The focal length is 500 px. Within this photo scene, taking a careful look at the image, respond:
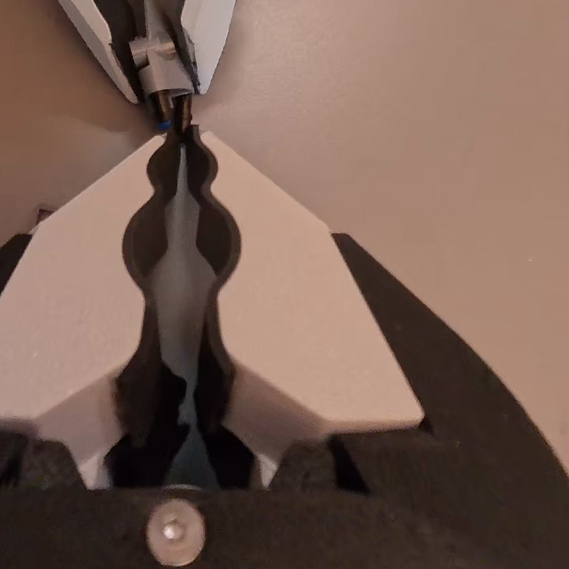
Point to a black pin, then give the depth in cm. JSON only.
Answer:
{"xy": [180, 113], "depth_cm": 13.8}

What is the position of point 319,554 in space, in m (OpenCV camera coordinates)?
(0.002, 0.024, 0.056)

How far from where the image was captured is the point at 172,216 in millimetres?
146

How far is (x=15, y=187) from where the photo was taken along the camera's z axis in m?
0.139

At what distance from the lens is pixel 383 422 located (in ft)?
0.237

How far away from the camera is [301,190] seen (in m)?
0.152

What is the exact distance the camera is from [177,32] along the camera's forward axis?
0.122 m

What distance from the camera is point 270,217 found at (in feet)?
0.327

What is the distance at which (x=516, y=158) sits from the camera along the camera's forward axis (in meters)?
0.162

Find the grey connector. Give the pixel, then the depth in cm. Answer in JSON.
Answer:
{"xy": [157, 68], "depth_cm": 12.4}

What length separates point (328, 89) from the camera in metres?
0.155
